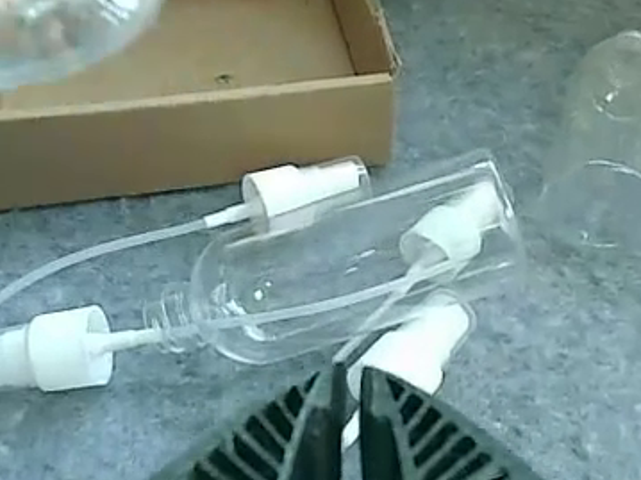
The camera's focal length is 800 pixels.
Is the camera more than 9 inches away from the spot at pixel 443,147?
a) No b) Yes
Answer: b
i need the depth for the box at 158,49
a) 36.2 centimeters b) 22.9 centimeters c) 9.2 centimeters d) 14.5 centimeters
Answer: a
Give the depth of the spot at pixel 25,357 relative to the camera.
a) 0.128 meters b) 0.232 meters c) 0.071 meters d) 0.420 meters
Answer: b
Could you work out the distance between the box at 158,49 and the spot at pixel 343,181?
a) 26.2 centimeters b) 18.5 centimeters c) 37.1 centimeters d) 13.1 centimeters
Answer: d
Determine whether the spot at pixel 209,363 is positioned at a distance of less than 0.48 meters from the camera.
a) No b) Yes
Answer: b
